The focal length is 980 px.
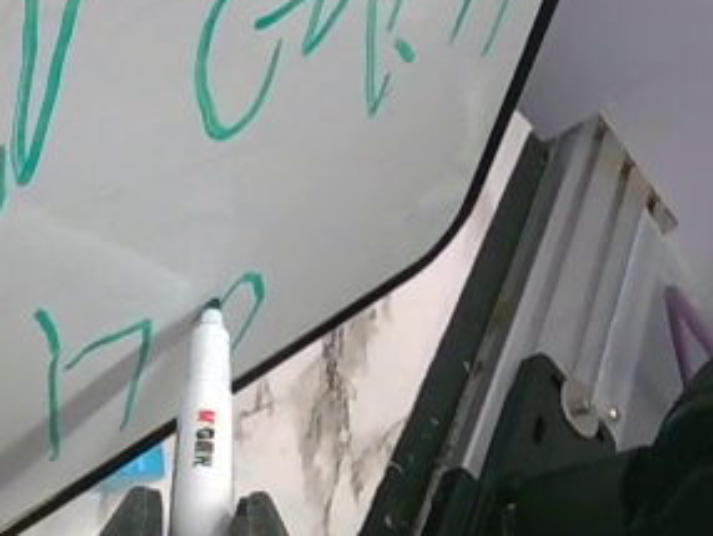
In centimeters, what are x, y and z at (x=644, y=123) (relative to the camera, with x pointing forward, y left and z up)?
(62.1, -17.0, 8.4)

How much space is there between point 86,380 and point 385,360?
8.59 inches

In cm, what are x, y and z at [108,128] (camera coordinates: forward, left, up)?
(14.9, 3.8, 2.1)

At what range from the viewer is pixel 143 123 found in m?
0.154

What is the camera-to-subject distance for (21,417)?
0.178m

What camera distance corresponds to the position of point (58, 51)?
13.3cm

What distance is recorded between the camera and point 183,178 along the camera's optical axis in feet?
0.562

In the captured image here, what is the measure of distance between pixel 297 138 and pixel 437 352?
247mm

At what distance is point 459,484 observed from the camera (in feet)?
1.290

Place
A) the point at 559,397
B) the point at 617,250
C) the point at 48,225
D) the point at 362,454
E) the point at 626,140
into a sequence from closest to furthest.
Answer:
the point at 48,225 < the point at 362,454 < the point at 559,397 < the point at 617,250 < the point at 626,140

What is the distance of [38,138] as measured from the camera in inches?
5.49

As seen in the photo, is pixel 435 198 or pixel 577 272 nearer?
pixel 435 198

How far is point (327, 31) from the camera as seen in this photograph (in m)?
0.177

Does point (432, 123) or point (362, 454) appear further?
point (362, 454)

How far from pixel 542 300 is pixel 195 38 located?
1.246 feet

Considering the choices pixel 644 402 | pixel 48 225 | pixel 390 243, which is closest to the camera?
pixel 48 225

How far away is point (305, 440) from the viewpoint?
0.344 m

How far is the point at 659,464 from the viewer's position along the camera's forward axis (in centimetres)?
33.0

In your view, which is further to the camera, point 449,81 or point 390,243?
point 390,243

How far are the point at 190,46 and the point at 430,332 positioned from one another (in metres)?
0.285

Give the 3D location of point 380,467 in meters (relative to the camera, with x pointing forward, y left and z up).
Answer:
(0.368, -0.009, -0.076)

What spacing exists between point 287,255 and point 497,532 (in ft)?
0.702

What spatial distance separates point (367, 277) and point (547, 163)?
36.3 centimetres
